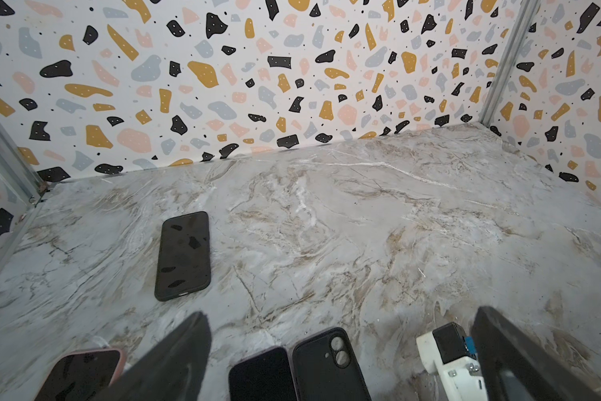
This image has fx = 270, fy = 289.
How far am I from the dark phone case at pixel [184, 275], measured at the fingertips, in cm?
Answer:
40.3 cm
